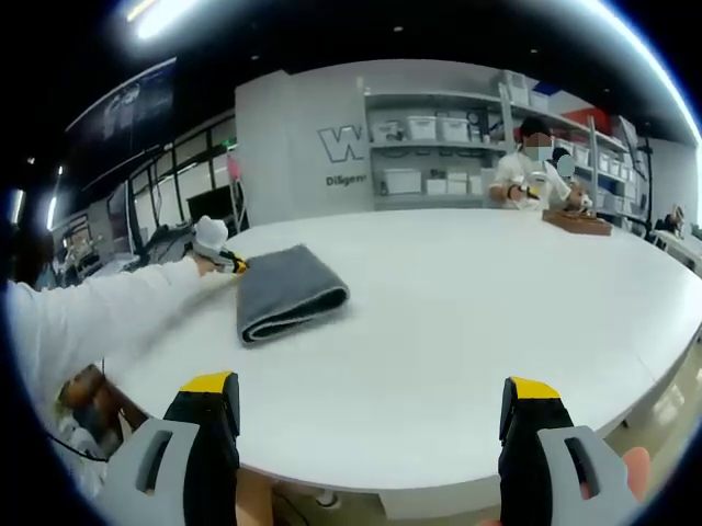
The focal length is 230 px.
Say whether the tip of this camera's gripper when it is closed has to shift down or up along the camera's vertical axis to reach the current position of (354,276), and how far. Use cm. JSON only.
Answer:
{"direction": "up", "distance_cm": 4.9}

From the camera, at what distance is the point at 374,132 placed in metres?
2.023

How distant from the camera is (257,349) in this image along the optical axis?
0.966 feet

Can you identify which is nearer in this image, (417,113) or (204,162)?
(417,113)

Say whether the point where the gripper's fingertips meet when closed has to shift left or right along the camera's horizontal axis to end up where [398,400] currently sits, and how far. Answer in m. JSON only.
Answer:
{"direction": "right", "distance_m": 0.025}

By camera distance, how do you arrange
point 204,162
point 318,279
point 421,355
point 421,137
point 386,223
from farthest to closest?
point 204,162
point 421,137
point 386,223
point 318,279
point 421,355

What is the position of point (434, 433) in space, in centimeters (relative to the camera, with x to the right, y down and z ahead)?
(6.5, 14.3, 16.4)

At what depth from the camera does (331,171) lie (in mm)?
2654

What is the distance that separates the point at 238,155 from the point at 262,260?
272.7cm

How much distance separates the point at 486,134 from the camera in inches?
88.27

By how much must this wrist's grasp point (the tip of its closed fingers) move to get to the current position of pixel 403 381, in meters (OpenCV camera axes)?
(0.032, 0.061, 0.100)

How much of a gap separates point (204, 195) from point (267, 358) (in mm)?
3560

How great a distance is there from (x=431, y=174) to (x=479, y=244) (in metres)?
2.347

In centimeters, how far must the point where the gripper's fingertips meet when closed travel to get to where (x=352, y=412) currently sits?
10.9

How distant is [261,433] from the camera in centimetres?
17.2

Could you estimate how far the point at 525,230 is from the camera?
72.2cm

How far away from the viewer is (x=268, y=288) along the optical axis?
0.402 metres

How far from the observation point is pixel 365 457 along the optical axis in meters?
0.151

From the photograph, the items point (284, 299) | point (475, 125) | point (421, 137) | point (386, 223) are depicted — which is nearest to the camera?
point (284, 299)

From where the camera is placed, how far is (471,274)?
1.453 feet

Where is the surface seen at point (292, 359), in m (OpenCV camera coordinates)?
(-0.089, 0.110, 0.273)

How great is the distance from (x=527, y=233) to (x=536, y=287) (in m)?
0.439

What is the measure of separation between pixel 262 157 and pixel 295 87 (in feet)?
3.418

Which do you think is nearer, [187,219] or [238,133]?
[238,133]

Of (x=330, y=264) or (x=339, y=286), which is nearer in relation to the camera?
(x=339, y=286)

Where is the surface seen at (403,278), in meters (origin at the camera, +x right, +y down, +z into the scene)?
(0.081, 0.010, 0.455)

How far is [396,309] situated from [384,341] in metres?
0.078
